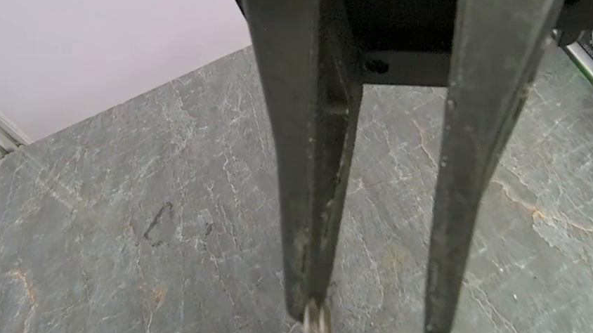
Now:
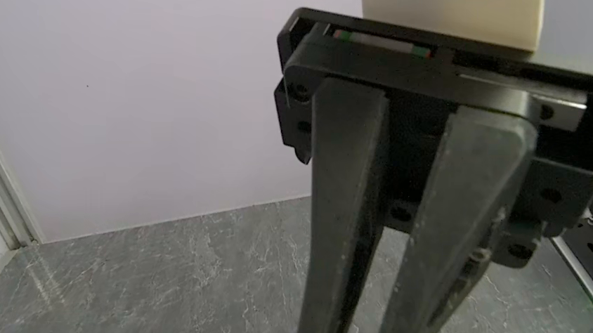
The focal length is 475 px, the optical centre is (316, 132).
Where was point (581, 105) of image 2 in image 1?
moved
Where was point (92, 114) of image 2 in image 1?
[22, 1]
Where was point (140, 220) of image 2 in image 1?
[115, 100]
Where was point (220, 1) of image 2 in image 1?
out of view
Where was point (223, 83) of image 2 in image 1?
out of view
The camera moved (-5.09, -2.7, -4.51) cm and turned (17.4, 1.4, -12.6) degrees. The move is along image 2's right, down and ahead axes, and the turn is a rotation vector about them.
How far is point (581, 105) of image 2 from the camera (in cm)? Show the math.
Match in image 1: it moved, so can't triangulate
Depth by eye ~ 12.9 cm
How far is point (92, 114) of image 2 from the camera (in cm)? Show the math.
Match in image 1: (22, 1)
Lens distortion: small, but non-square pixels can throw off triangulation
Depth by eye ~ 67.5 cm
